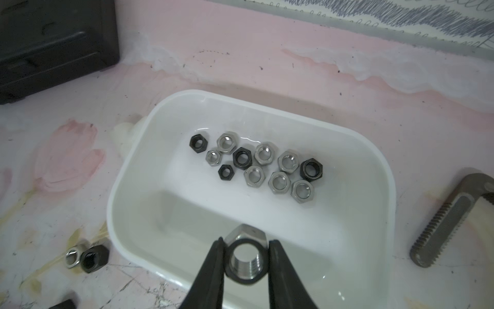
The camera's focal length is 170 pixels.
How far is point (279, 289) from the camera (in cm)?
6.8
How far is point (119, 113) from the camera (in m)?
0.268
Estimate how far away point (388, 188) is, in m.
0.148
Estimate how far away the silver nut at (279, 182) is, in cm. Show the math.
Physical size ≈ 2.6 cm
Endpoints: (268, 182), (290, 182)
Size in pixels = 290 - 268 = 22 px
Depth = focal length · physical size / size in pixels = 170 · 2.6 / 22 = 20.1 cm
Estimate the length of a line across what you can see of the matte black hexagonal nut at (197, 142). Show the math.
Physical size ≈ 2.5 cm
Endpoints: (191, 136), (205, 150)
Size in pixels = √((205 - 191)² + (150 - 136)²) = 20 px
